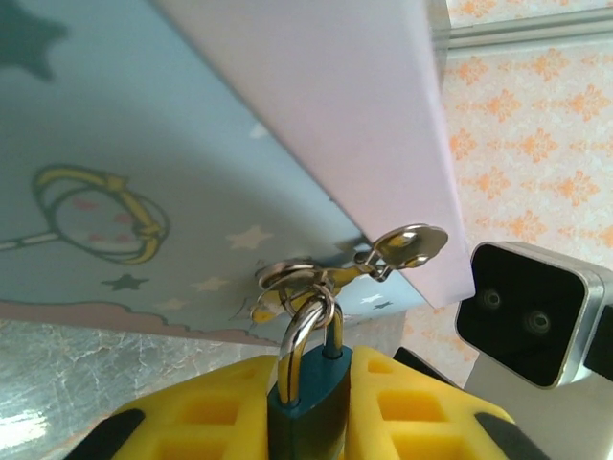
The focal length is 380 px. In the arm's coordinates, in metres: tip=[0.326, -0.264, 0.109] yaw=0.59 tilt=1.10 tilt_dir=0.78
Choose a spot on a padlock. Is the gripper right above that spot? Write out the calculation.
Padlock: pixel (309, 393)
Going straight down, the gripper lands at: (76, 294)
Error right in the picture: about -0.018 m, after correcting for the viewing angle (in raw pixels, the point is right of the landing spot)
Error up in the picture: about 0.011 m, after correcting for the viewing angle (in raw pixels, the point is below the landing spot)
Picture right, in the arm's axes = (cos(yaw), sin(yaw)) = (cos(0.59), sin(0.59)) = (0.831, 0.556)
Picture up, in the arm's axes = (-sin(yaw), cos(yaw)) = (-0.556, 0.831)
Move = error right * picture right + error up * picture up = -0.018 * (0.831, 0.556) + 0.011 * (-0.556, 0.831) = (-0.021, -0.001) m
New position = tip + move = (0.326, -0.264) + (-0.021, -0.001) = (0.305, -0.265) m
Distance to move = sqrt((-0.021)^2 + (-0.001)^2) = 0.021 m
Lined up (within 0.02 m)? 0.021 >= 0.02, so no
